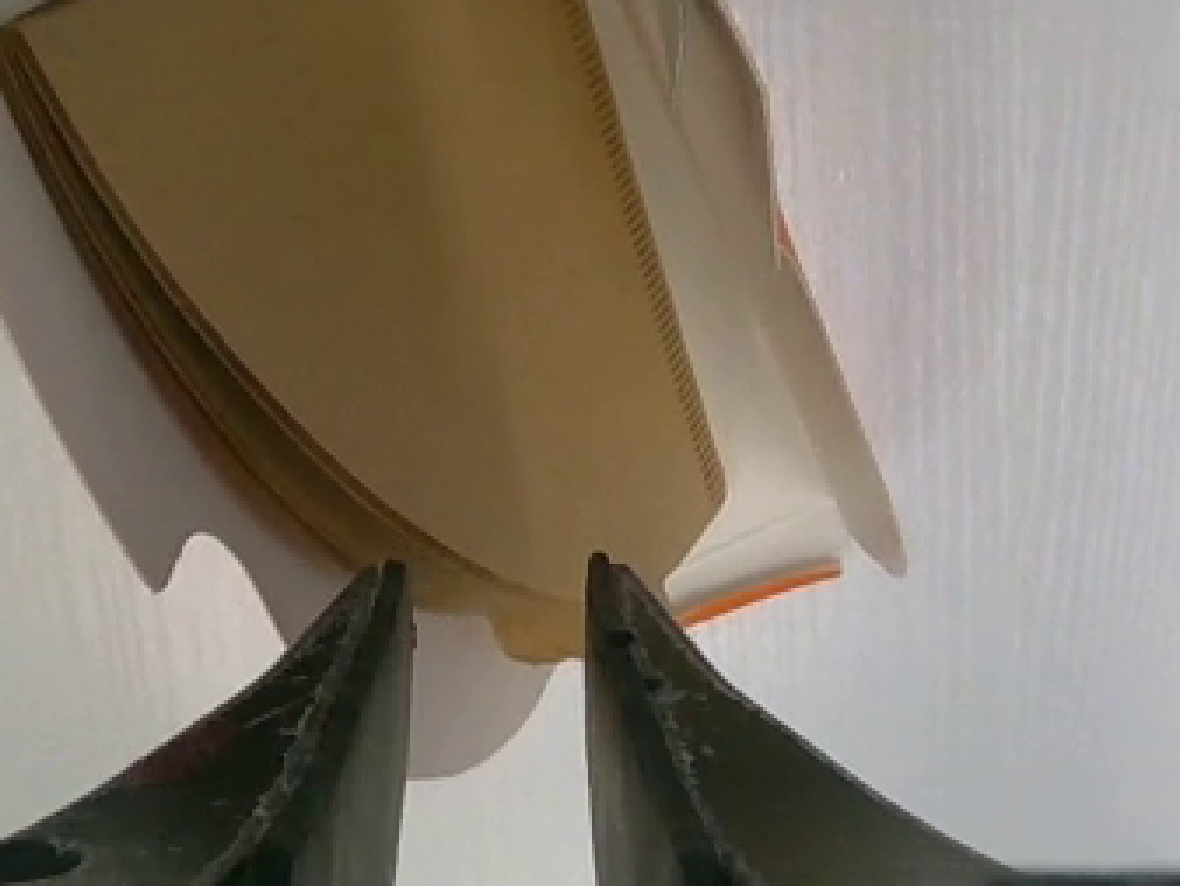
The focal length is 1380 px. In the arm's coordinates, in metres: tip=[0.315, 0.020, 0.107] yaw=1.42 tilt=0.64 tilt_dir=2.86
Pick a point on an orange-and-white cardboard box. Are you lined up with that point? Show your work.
Orange-and-white cardboard box: at (807, 499)
Going straight down, the gripper lands at: (451, 398)
Error right in the image: about 0.065 m
Error up in the image: about -0.020 m
Image right, in the arm's axes = (cos(yaw), sin(yaw)) = (cos(1.42), sin(1.42)) = (0.150, 0.989)
Image up, in the arm's axes = (-sin(yaw), cos(yaw)) = (-0.989, 0.150)
Move = error right * image right + error up * image up = 0.065 * (0.150, 0.989) + (-0.020) * (-0.989, 0.150) = (0.030, 0.061) m
Goal = tip + move = (0.315, 0.020) + (0.030, 0.061) = (0.345, 0.081) m
Length of the move = sqrt(0.030^2 + 0.061^2) = 0.068 m
Lined up (within 0.02 m)? 0.068 >= 0.02, so no
